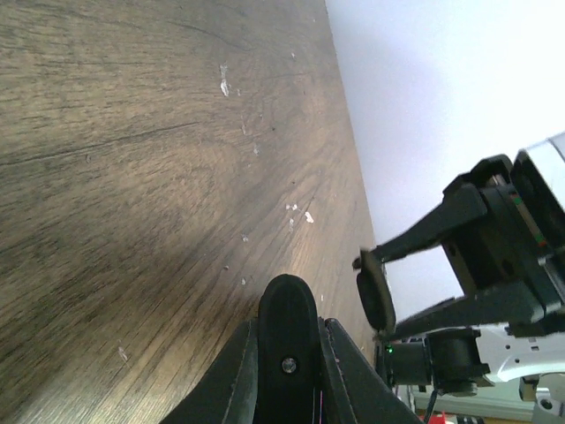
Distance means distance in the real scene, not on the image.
(1) The point at column 32, row 331 and the point at column 183, row 253: distance?
Solution: A string stretched from the point at column 32, row 331 to the point at column 183, row 253 would measure 0.06 m.
(2) What's the depth of the point at column 183, row 253 in this frame?
Solution: The camera depth at the point at column 183, row 253 is 0.14 m.
(3) Say the depth of the point at column 133, row 37.
Solution: The distance between the camera and the point at column 133, row 37 comes out to 0.13 m.
(4) Which is farther from the spot the photo was taken from, the point at column 274, row 64 or the point at column 32, row 331?
Solution: Seen from the camera, of the point at column 274, row 64 and the point at column 32, row 331 the further one is the point at column 274, row 64.
